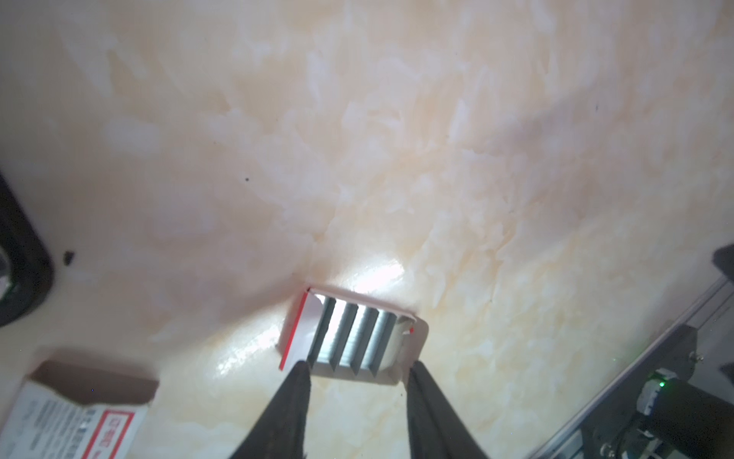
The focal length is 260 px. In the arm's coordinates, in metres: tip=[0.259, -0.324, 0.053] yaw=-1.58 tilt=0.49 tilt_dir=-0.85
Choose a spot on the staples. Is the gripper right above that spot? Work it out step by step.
Staples: at (354, 337)
Where the gripper would land: (324, 321)
Gap right in the picture ≈ 0.017 m
Gap up in the picture ≈ -0.014 m
Picture right, in the arm's axes = (cos(yaw), sin(yaw)) = (cos(-1.58), sin(-1.58)) = (-0.009, -1.000)
Picture up, in the arm's axes = (-sin(yaw), cos(yaw)) = (1.000, -0.009)
Move = gap right × picture right + gap up × picture up = 0.017 × (-0.009, -1.000) + (-0.014) × (1.000, -0.009) = (-0.014, -0.017) m
Target = tip + move = (0.259, -0.324) + (-0.014, -0.017) = (0.245, -0.341) m
Distance to move = √((-0.014)² + (-0.017)²) = 0.022 m
Lined up (within 0.02 m)? 0.022 ≥ 0.02, so no
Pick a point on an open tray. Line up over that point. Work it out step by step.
Open tray: at (297, 330)
Where the gripper would land: (324, 321)
Gap right in the picture ≈ -0.014 m
Gap up in the picture ≈ -0.001 m
Picture right, in the arm's axes = (cos(yaw), sin(yaw)) = (cos(-1.58), sin(-1.58)) = (-0.009, -1.000)
Picture up, in the arm's axes = (-sin(yaw), cos(yaw)) = (1.000, -0.009)
Move = gap right × picture right + gap up × picture up = -0.014 × (-0.009, -1.000) + (-0.001) × (1.000, -0.009) = (-0.001, 0.014) m
Target = tip + move = (0.259, -0.324) + (-0.001, 0.014) = (0.258, -0.310) m
Distance to move = √((-0.001)² + 0.014²) = 0.014 m
Already lined up (within 0.02 m)? 0.014 < 0.02, so yes
